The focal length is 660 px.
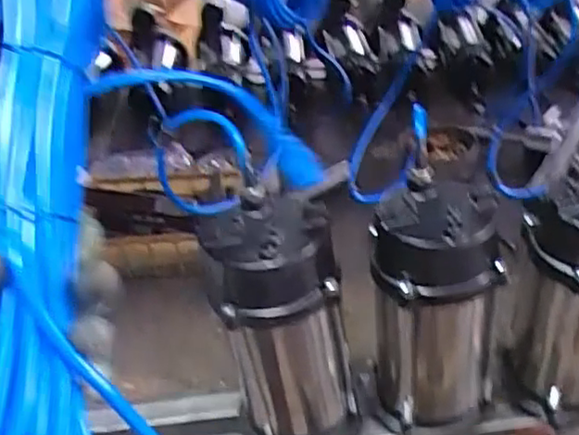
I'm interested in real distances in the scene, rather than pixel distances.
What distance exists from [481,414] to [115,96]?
991 millimetres

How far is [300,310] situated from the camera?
1.915 ft

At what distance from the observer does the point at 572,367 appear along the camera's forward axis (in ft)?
2.091

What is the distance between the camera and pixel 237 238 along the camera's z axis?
0.586 m

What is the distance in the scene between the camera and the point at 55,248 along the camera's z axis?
1.216 feet

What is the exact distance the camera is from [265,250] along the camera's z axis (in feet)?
1.852

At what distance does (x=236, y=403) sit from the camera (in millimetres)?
748

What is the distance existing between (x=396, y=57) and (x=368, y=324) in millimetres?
715

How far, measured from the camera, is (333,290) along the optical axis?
58.8cm

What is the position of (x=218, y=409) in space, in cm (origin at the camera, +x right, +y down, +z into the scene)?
(-7.8, 22.0, 75.1)

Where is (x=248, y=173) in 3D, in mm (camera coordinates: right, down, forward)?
(-33, -37, 624)

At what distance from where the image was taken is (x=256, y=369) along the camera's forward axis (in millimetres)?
629

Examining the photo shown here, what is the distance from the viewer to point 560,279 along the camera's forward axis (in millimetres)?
583

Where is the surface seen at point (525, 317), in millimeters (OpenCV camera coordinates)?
(260, 110, 687)
